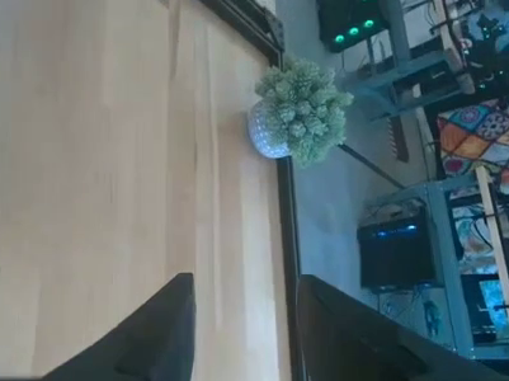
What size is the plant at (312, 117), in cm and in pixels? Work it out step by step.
Real size: about 14.1 cm
Opposite edges: (269, 71), (337, 144)
Size in the image = sqrt((337 - 269)^2 + (144 - 71)^2) = 100 px
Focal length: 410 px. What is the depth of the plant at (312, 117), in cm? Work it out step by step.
Distance from the camera = focal length * real size / size in the image = 410 * 14.1 / 100 = 57.8 cm
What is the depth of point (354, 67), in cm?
349.7
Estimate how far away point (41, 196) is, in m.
0.368
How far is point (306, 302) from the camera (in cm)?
10.1
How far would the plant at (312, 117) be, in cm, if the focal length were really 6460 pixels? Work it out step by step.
Distance from the camera = focal length * real size / size in the image = 6460 * 14.1 / 100 = 910.9 cm
